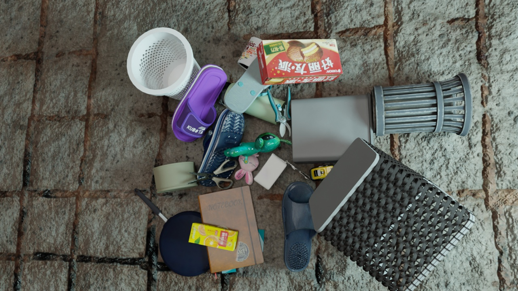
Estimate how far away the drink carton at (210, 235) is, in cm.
108.9
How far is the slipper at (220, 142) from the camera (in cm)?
113.3
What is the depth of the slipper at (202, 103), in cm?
109.4
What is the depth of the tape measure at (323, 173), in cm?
106.8
